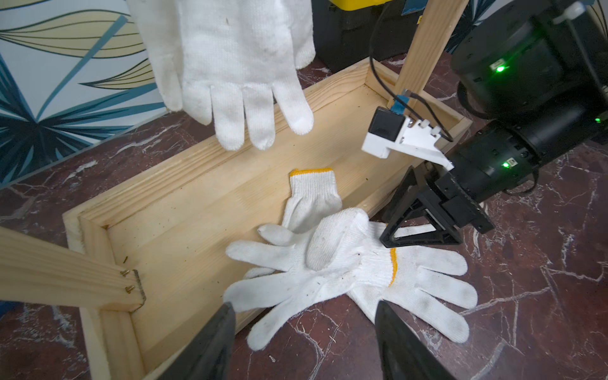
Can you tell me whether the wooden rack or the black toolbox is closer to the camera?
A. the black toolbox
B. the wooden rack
B.
